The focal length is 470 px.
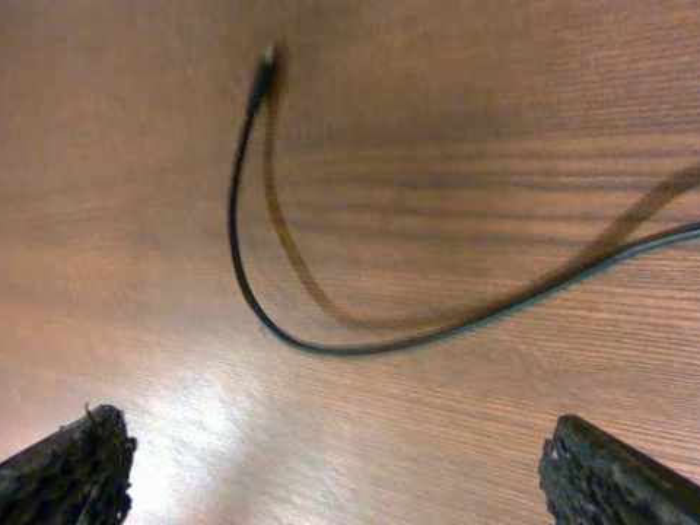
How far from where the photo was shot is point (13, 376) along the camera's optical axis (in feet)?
1.252

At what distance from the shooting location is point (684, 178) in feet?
0.488

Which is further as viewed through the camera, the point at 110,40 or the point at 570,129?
the point at 110,40

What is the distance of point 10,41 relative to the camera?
1.154 ft

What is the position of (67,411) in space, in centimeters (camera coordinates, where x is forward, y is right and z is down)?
(34.2, -20.7, 11.0)

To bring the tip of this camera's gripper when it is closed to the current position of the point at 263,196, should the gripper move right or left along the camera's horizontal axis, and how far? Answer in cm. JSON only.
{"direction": "left", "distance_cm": 4.1}

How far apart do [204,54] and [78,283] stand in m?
0.184

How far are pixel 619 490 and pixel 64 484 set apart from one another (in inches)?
3.39

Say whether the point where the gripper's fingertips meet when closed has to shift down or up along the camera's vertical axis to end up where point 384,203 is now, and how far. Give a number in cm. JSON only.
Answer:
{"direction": "up", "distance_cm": 6.0}

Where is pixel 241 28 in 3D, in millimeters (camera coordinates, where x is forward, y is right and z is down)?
(236, -55, -118)

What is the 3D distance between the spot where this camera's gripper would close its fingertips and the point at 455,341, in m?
0.105

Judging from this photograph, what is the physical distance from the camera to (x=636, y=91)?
154 mm

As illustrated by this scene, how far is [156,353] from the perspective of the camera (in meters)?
0.285

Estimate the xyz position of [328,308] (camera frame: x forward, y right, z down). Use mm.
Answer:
(220, -10, 21)

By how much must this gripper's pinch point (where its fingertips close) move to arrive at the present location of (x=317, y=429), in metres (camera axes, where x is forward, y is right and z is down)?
(0.133, -0.014, 0.046)

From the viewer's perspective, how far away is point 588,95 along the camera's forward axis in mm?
161

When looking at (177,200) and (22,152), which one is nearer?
(177,200)

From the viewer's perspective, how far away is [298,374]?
0.231 metres

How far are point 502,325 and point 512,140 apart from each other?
0.226 ft

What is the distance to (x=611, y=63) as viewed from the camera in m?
0.157

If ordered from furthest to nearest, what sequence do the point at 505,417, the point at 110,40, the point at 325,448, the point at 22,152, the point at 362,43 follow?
the point at 22,152, the point at 110,40, the point at 325,448, the point at 362,43, the point at 505,417

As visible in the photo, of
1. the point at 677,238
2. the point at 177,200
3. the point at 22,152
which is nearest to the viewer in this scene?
the point at 677,238

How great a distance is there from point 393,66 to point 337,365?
0.436 ft

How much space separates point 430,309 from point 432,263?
0.019 m

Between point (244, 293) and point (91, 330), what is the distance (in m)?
0.152

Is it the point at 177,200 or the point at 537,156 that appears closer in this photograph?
the point at 537,156

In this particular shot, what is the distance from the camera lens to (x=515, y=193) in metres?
0.175
